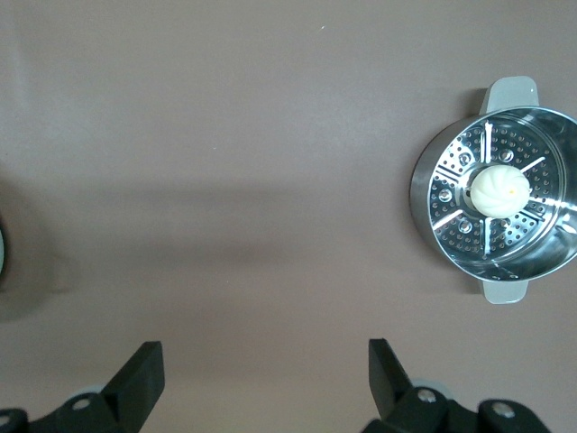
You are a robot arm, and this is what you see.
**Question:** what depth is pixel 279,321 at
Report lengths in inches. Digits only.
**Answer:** 23.0

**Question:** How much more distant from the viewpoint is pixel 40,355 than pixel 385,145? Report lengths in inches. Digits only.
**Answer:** 3.3

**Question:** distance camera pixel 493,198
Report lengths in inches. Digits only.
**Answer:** 19.4

